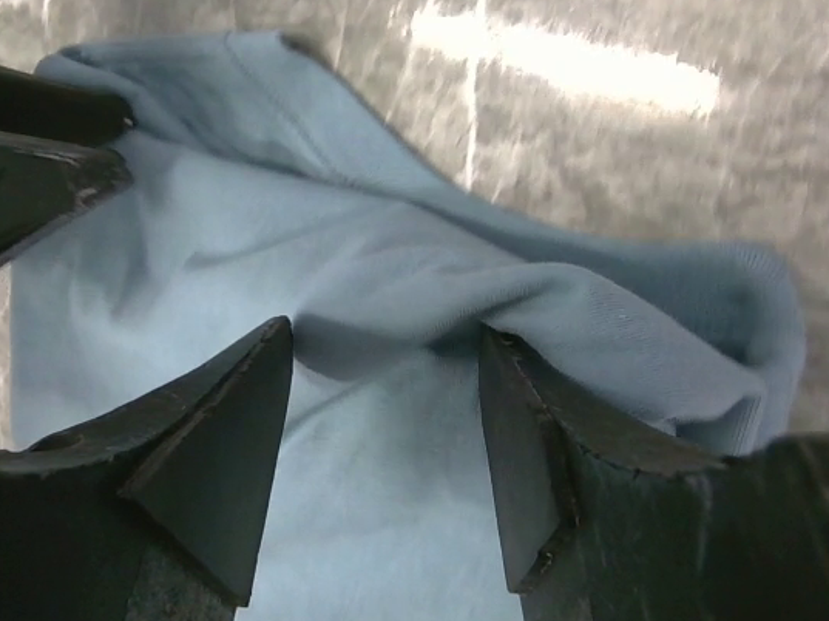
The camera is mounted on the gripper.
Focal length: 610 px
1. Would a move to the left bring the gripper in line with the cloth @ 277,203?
Yes.
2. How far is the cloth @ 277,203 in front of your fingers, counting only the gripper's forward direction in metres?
0.06 meters.
